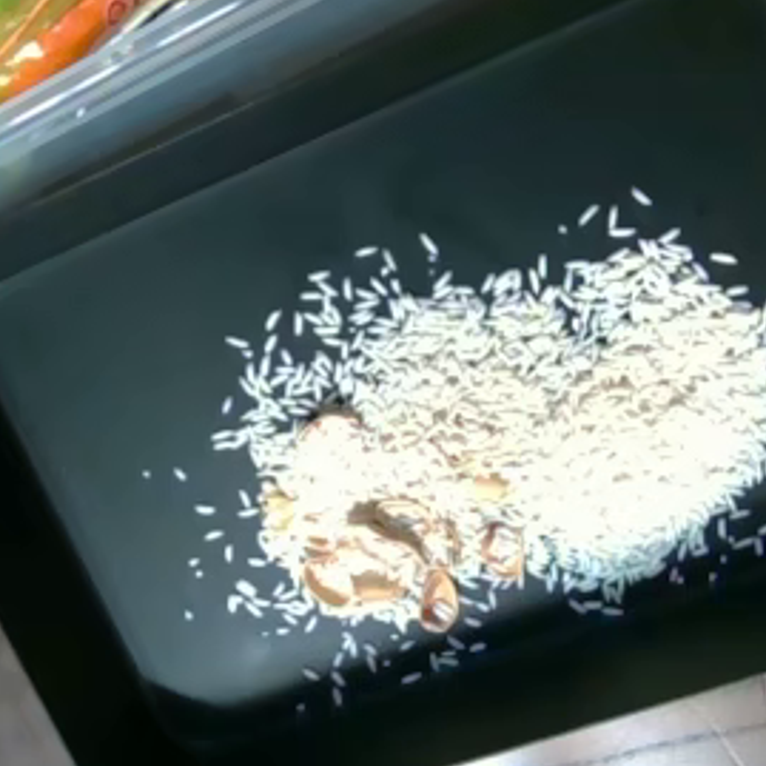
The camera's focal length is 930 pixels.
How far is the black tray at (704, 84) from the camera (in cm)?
26.8
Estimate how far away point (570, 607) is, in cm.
28.9
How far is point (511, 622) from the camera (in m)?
0.292
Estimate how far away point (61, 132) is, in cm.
18.4
